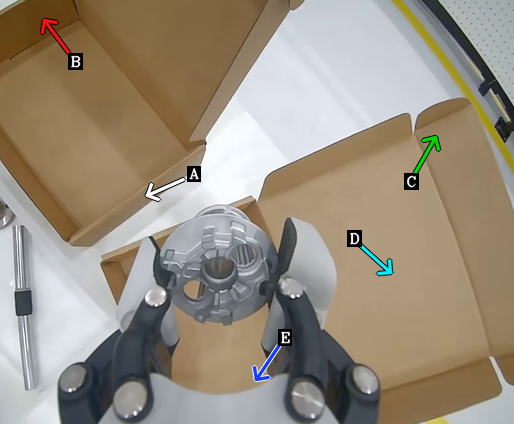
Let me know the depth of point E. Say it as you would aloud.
thirty-five centimetres
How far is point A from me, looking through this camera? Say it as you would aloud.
thirty centimetres
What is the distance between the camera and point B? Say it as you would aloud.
thirty centimetres
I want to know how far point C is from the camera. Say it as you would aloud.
twenty-eight centimetres
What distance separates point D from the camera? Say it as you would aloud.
twenty-nine centimetres
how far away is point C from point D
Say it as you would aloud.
sixteen centimetres
